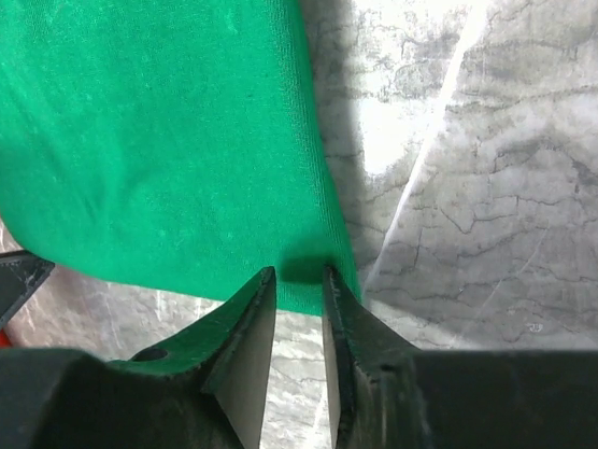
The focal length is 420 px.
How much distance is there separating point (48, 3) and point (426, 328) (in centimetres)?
18.5

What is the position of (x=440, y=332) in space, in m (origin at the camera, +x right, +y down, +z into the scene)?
(0.047, 0.036, 0.138)

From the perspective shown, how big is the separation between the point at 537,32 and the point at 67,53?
169 millimetres

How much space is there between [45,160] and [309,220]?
161 mm

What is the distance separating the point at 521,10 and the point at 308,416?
186 millimetres

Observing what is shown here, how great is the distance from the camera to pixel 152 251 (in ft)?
0.676

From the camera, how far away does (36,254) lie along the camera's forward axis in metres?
0.264

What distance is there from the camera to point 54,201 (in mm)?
238

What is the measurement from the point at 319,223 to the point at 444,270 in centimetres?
4.2

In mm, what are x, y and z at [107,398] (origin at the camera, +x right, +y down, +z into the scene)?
(-19, 17, 42)

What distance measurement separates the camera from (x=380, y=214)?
13.1 cm

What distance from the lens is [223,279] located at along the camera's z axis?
186 mm

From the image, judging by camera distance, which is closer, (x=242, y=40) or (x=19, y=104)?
(x=242, y=40)

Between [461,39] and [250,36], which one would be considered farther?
[250,36]

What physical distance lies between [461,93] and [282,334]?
12.6 centimetres

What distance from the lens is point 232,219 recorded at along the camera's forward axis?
0.537 feet

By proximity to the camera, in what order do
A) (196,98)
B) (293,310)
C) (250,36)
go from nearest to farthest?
(250,36) < (196,98) < (293,310)

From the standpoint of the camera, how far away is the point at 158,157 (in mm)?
171

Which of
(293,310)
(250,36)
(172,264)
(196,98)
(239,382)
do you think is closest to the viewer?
(239,382)

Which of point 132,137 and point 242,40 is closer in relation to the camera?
point 242,40

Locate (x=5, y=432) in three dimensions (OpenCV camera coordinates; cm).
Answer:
(-2.1, 1.5, 3.1)

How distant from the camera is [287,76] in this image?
122mm

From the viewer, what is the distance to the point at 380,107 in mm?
116
